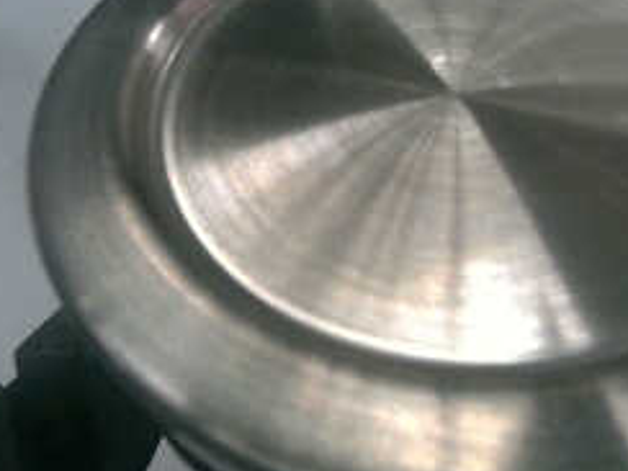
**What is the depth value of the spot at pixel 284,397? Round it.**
0.06 metres

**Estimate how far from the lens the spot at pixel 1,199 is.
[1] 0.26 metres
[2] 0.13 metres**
[1]

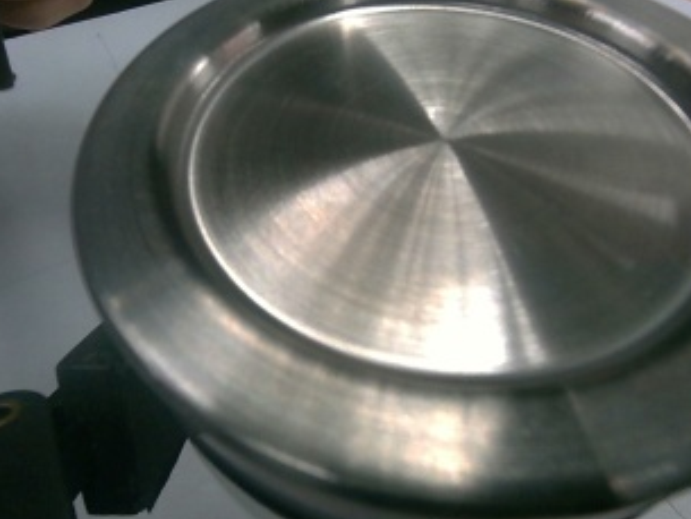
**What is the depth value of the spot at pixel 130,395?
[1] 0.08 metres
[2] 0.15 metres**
[1]

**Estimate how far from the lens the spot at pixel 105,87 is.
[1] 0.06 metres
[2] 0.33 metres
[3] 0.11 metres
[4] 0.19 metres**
[2]

